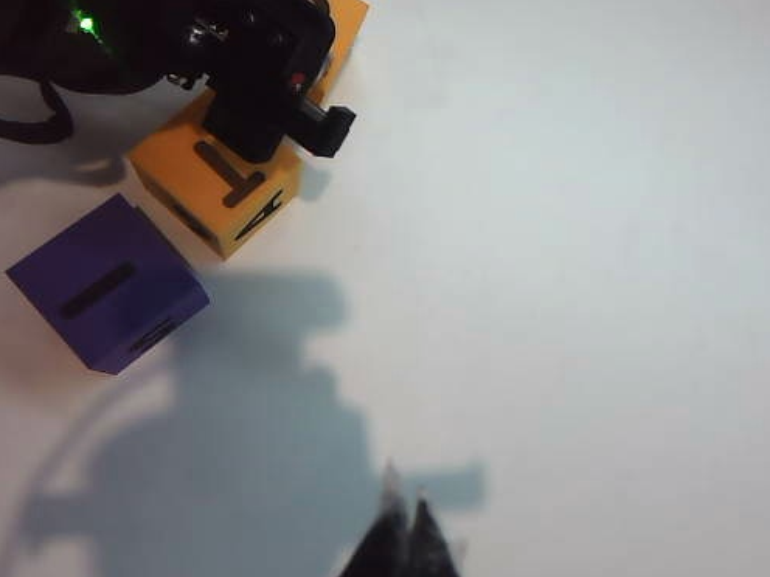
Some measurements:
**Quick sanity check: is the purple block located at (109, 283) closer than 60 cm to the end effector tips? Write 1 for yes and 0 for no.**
1

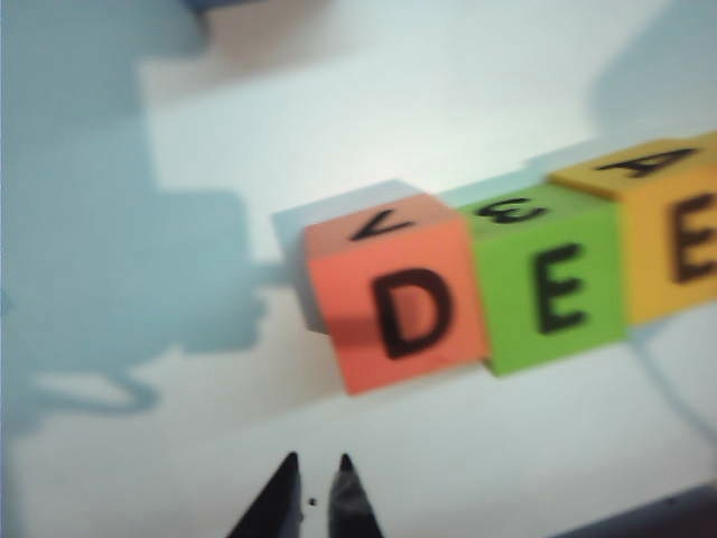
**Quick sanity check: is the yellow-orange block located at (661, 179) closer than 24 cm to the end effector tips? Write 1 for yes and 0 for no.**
1

